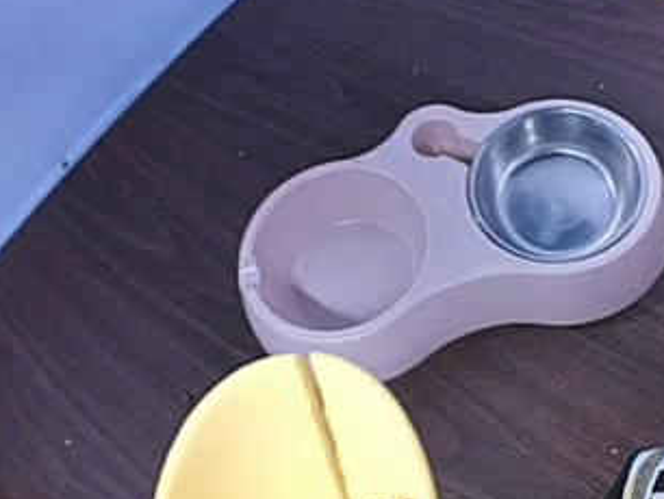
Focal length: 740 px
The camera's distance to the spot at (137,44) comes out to 733 millimeters.
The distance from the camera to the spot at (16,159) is 684 millimeters.
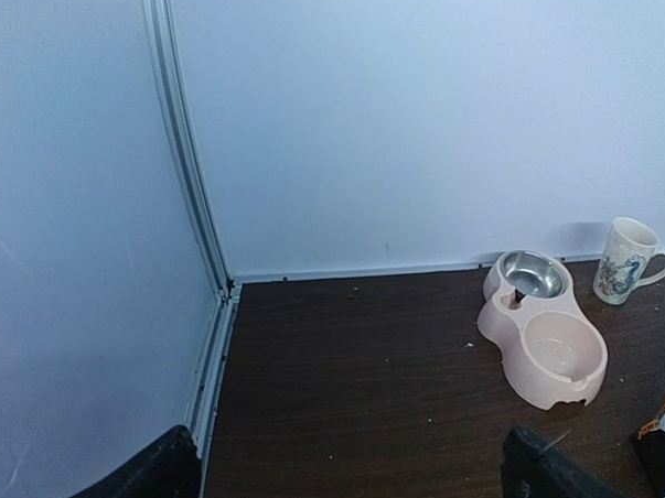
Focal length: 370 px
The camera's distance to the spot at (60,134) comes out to 267 millimeters.
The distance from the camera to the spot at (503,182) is 588 millimeters.
